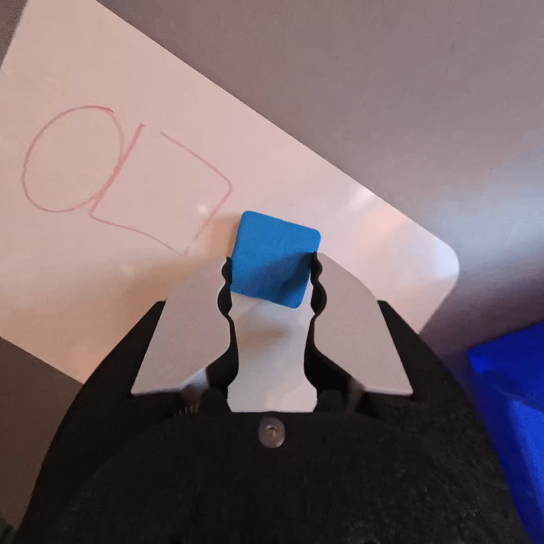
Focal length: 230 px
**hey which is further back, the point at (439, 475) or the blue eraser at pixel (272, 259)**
The blue eraser at pixel (272, 259)

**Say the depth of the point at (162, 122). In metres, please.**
0.148 m

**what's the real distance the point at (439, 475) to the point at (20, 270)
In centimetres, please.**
24.6 cm

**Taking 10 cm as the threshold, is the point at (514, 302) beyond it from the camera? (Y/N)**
Y

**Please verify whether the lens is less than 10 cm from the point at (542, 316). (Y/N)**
N

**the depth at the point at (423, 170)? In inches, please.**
5.9 in

